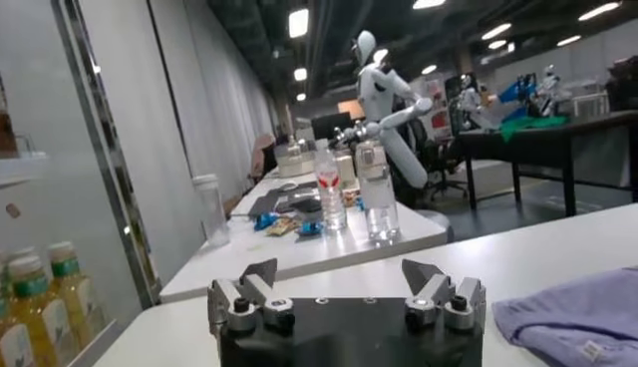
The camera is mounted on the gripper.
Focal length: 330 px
pixel column 183, row 193 z distance from camera: 2.660 metres.
Euclidean distance pixel column 182, row 306 to pixel column 527, row 352: 0.498 metres.
distance camera to pixel column 195, row 155: 3.130 metres.
estimated depth of pixel column 159, row 44: 2.832 metres.
